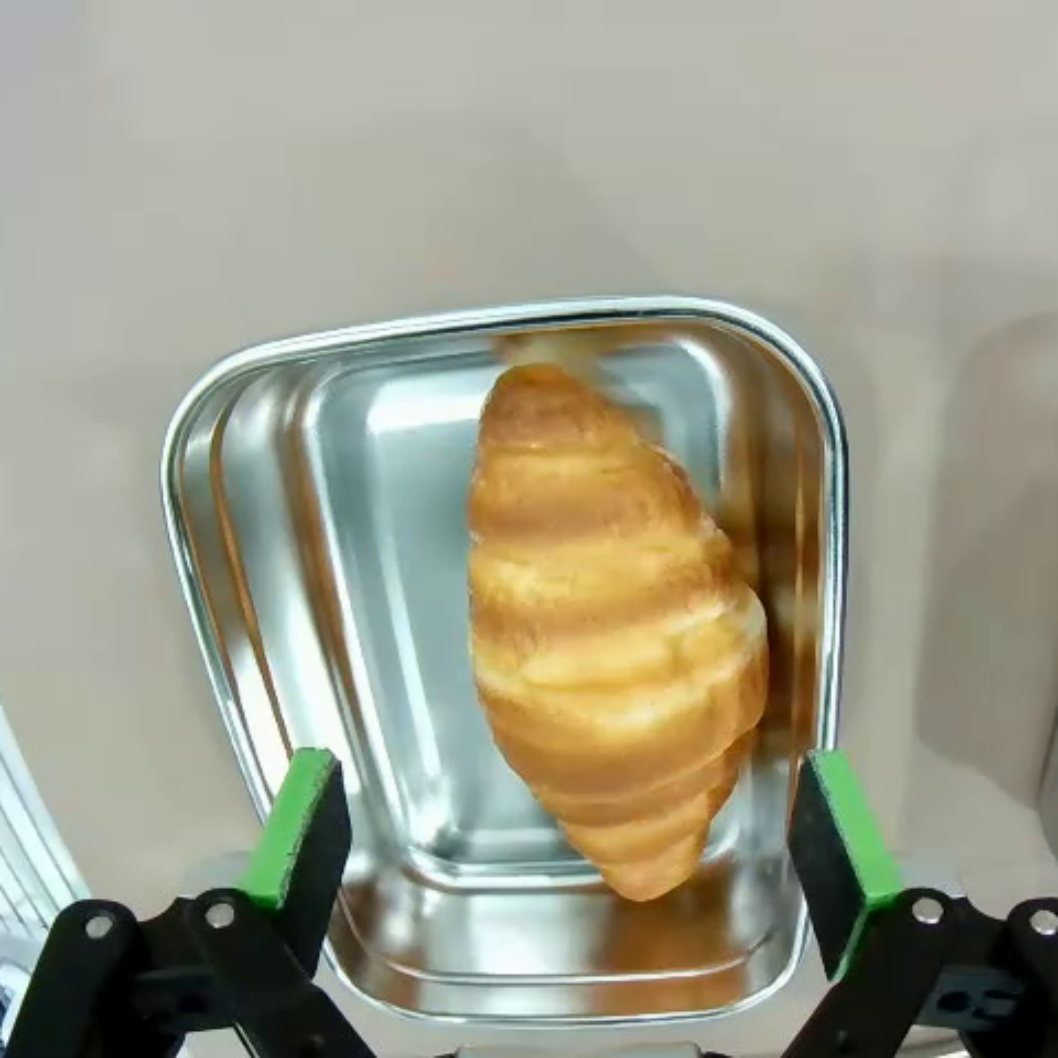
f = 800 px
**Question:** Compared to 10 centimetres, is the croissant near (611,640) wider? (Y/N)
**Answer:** N

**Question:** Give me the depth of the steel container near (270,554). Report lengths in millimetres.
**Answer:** roughly 177 millimetres

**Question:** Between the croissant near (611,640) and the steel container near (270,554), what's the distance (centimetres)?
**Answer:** roughly 8.1 centimetres

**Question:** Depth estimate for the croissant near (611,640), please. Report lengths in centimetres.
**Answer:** roughly 16.2 centimetres

